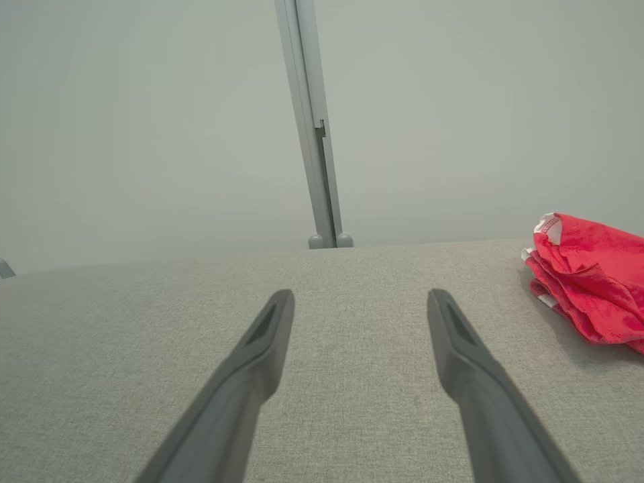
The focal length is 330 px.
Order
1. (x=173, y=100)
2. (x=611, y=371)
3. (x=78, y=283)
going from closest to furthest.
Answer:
(x=611, y=371), (x=78, y=283), (x=173, y=100)

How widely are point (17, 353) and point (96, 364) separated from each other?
0.119 metres

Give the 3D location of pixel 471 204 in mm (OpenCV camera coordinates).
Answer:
(341, -86, 740)

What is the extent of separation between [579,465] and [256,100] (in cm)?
75.5

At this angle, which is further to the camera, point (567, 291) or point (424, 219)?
point (424, 219)

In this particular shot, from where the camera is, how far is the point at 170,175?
0.836 metres

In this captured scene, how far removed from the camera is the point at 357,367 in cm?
27.2

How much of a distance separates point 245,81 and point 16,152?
0.624 metres

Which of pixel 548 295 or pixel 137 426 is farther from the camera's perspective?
pixel 548 295

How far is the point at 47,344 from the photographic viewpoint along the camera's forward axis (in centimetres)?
37.3

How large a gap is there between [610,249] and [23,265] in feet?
4.602

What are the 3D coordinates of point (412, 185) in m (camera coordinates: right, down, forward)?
(0.203, -0.126, 0.744)

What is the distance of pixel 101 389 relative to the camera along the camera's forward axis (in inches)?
11.75

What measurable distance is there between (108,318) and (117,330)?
0.035 m

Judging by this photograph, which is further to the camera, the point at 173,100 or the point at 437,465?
the point at 173,100

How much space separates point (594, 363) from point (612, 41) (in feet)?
2.074

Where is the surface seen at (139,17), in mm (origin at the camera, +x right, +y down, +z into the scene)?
(-348, -428, 689)

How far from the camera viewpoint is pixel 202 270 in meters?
0.497

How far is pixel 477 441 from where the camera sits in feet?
0.210

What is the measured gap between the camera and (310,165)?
771 millimetres

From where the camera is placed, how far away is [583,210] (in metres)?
0.695

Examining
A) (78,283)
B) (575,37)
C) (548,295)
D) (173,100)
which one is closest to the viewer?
(548,295)

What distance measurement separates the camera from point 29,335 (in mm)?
399
